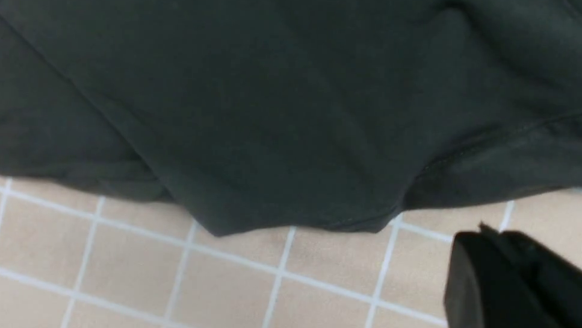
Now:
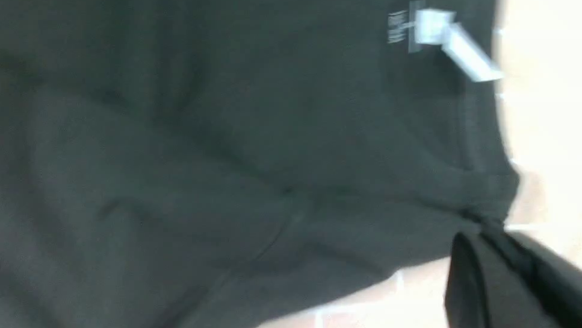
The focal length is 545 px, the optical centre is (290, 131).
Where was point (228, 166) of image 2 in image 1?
[564, 18]
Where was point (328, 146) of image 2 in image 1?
out of view
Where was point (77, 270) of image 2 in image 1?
[379, 79]
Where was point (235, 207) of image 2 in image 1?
[562, 64]
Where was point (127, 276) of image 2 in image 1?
[428, 100]
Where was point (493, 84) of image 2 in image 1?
out of view
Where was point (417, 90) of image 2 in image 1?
out of view
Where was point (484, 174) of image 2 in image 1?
out of view
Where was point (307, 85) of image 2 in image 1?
out of view
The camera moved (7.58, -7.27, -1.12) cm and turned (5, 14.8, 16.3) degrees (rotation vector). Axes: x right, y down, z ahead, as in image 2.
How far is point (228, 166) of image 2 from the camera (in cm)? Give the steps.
Same point in image 1: (564, 18)
Lens distortion: small
With the camera's turn undone = (564, 18) rotated by (-5, -14.8, -16.3) degrees = (372, 27)
Disparity in x = 372 - 228 = 144 px
Pixels from centre = 372 - 290 = 82 px
Depth = (focal length × move right - pixels from centre × move ahead) / disparity = (545 × 7.58 - 82 × (-1.12)) / 144 = (4131.1 - (-91.84)) / 144 = 4222.94 / 144 = 29.3 cm
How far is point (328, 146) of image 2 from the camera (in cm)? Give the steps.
Same point in image 1: out of view, so can't triangulate
Estimated depth ≈ 30.6 cm
